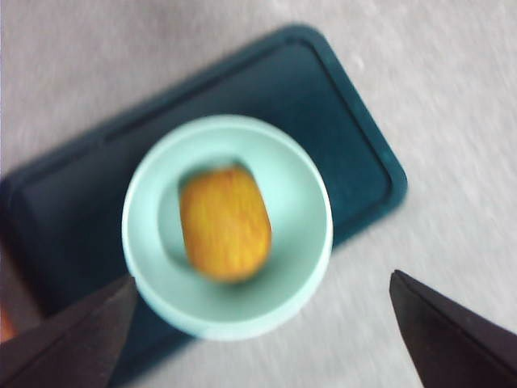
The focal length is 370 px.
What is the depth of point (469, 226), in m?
0.29
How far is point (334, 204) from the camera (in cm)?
28.0
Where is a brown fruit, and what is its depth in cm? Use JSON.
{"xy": [224, 220], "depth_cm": 22.3}
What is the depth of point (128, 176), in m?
0.27
